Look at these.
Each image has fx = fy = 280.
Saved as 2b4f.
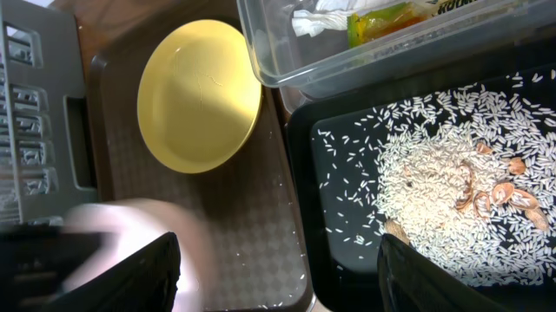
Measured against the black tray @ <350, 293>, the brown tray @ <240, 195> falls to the left in the image.
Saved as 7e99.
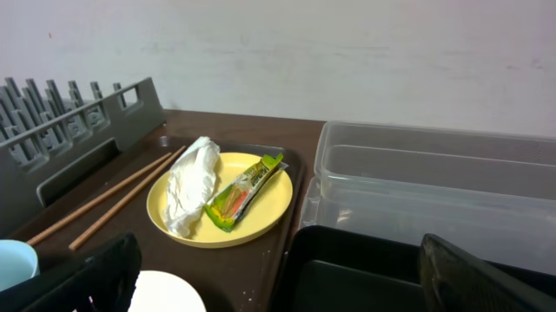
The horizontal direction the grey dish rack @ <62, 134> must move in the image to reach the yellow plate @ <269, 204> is right.
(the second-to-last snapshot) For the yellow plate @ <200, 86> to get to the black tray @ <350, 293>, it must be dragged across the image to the right.
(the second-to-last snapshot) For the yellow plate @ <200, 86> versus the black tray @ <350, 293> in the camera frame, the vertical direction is up.
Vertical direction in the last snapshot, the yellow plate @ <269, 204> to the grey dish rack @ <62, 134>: up.
